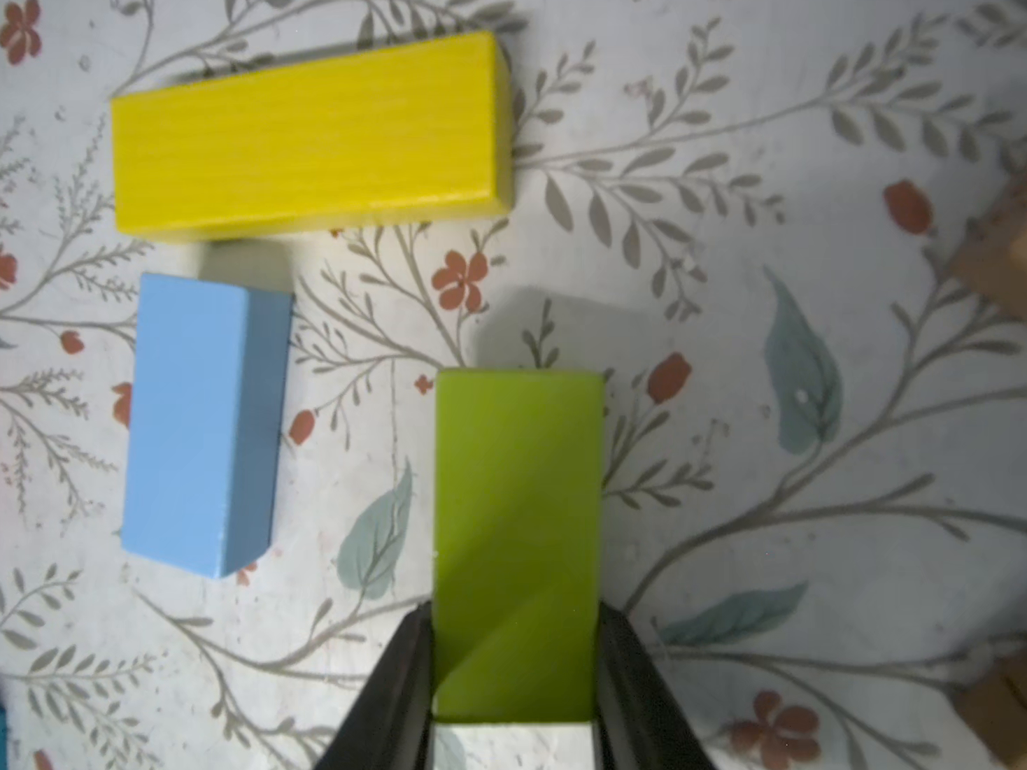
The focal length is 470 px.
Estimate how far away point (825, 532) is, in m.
0.090
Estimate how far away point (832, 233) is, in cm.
8.8
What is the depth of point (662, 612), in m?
0.097
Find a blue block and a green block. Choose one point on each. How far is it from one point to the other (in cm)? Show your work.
Blue block: at (210, 360), depth ≈ 10.1 cm
Green block: at (519, 424), depth ≈ 8.5 cm
Difference across the image ≈ 6.7 cm
Depth difference = 10.1 - 8.5 = 1.6 cm
Straight-line distance = sqrt(difference across the image^2 + depth difference^2) = sqrt(6.7^2 + 1.6^2) = 6.9 cm
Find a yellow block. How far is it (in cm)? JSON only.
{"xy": [369, 138], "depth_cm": 9.1}
